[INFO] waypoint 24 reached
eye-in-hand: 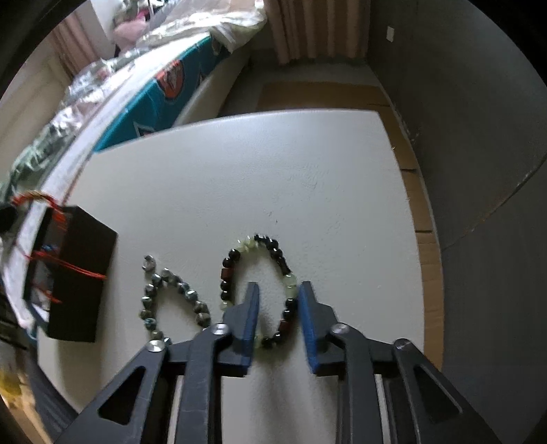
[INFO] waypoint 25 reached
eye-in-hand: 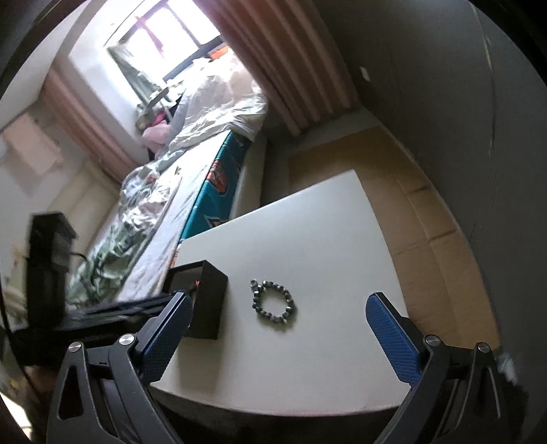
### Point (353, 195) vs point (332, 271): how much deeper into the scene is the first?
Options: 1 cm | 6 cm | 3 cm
6 cm

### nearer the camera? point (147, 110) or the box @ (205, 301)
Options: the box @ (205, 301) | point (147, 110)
the box @ (205, 301)

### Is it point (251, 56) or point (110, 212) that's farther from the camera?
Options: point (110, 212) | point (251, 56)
point (110, 212)

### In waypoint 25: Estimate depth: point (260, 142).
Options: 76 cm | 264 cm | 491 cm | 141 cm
141 cm

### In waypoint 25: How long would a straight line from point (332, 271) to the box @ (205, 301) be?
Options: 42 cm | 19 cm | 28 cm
19 cm

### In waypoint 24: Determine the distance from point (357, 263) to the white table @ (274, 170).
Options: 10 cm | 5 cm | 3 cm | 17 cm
10 cm

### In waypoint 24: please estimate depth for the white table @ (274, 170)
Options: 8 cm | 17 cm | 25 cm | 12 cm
17 cm

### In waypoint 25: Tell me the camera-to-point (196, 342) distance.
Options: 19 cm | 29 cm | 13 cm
29 cm

